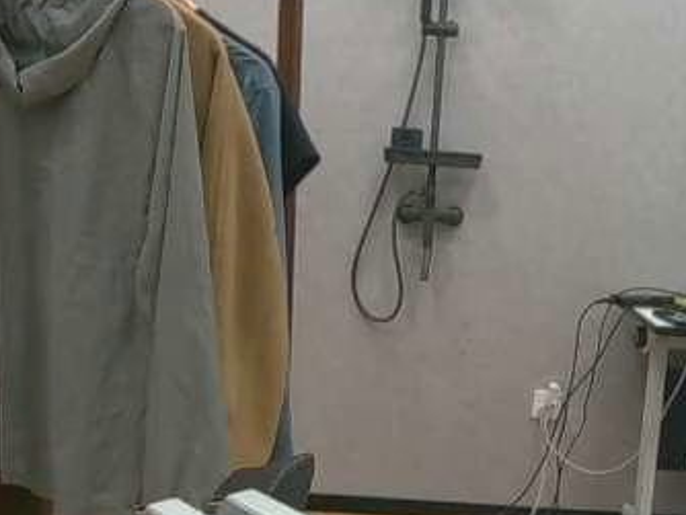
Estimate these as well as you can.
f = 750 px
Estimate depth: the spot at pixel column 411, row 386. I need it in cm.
229.6 cm.
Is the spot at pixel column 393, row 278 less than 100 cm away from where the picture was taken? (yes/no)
No.
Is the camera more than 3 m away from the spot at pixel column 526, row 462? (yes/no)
No.
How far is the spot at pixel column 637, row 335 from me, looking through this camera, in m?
1.983 m.
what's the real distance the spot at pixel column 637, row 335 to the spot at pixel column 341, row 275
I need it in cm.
88.5 cm.
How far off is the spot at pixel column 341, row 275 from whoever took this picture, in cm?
228.5 cm.
